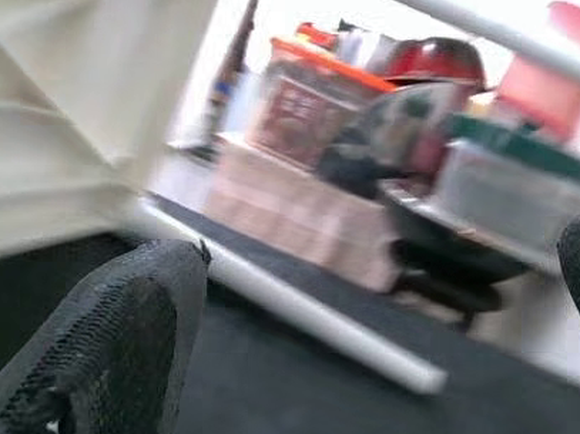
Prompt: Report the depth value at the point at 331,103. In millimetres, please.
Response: 1340 millimetres

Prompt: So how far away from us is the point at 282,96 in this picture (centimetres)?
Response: 136.3 centimetres

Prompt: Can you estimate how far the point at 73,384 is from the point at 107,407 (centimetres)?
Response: 0.6 centimetres

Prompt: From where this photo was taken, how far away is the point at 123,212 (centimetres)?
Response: 58.1 centimetres

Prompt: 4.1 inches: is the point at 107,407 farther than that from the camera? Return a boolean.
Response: False

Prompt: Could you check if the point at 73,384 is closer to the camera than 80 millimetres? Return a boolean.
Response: True

